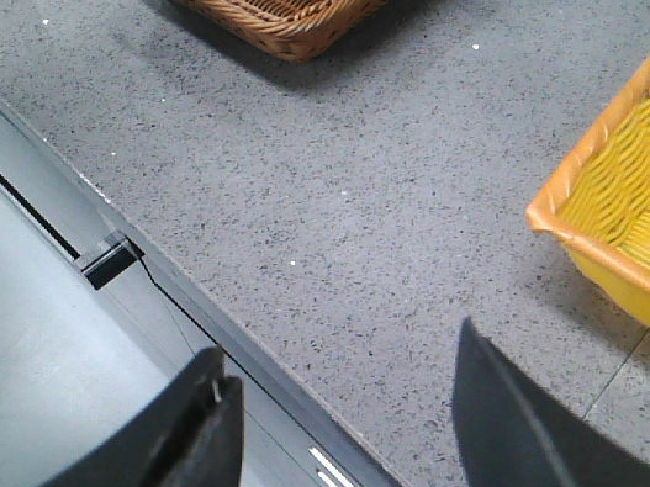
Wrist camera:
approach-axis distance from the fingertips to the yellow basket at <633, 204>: 0.238m.
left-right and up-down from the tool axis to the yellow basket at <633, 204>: 0.169m to the right, 0.044m down.
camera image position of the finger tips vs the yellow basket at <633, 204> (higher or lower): Lower.
